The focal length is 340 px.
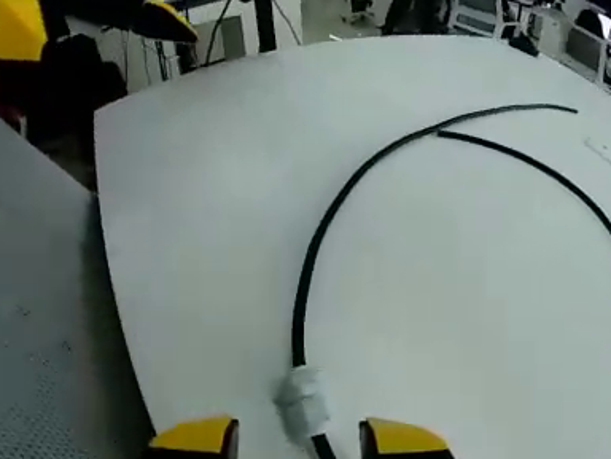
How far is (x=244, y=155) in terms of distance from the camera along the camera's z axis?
0.292m

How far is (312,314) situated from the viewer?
17.9 centimetres

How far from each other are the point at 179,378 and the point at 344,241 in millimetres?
131

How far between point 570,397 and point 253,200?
0.253 meters

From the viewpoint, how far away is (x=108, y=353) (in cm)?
18.5

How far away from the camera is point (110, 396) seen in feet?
0.532

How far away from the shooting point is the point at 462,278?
0.193 meters

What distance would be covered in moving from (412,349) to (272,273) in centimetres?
9.3

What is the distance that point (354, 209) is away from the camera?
0.238 m

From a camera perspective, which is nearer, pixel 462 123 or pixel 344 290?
pixel 344 290

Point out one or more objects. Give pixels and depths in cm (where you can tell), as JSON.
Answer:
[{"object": "cable", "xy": [317, 241]}, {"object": "gland", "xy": [304, 402], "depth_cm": 13.2}]

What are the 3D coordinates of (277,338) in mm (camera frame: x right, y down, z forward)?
(-15, 57, 169)

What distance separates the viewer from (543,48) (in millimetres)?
3118

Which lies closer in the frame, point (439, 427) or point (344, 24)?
point (439, 427)

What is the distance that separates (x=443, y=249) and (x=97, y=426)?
242mm

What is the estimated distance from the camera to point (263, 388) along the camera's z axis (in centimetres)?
15.0

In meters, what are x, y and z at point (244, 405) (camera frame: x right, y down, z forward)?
(-0.030, 0.084, 0.143)

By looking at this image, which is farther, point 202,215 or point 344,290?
point 202,215
